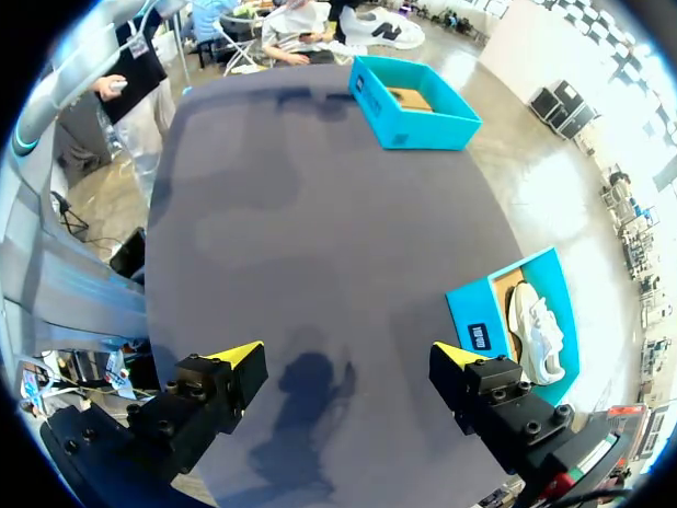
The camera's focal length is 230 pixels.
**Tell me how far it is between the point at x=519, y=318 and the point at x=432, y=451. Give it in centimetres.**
37.1 centimetres.

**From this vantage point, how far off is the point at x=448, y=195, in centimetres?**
55.4 centimetres.

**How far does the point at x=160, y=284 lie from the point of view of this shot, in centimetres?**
38.7 centimetres.

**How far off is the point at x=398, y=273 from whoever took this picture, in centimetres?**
46.1 centimetres.

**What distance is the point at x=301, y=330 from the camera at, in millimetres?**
401 millimetres.

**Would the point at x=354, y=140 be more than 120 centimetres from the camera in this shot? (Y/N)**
N.

